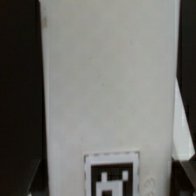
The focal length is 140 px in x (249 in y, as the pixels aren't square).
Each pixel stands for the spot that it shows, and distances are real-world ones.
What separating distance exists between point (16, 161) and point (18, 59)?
3.74 inches

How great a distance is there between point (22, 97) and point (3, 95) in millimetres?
30

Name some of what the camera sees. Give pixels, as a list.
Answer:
- cabinet [105,79]

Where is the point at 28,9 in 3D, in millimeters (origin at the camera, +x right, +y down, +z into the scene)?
(-108, -75, 211)

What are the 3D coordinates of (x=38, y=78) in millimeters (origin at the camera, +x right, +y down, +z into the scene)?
(-98, -16, 221)

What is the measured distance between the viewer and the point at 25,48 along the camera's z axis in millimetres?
216

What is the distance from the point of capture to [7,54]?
21.4 cm

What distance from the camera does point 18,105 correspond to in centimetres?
22.3

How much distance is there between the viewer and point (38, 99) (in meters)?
0.224

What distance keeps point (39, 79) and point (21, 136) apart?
62 millimetres

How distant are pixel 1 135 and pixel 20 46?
8.9cm

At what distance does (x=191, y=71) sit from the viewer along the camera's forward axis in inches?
8.94

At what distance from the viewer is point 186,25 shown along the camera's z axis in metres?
0.222

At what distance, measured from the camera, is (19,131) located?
0.227 meters

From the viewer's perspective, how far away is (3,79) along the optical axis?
0.217 meters
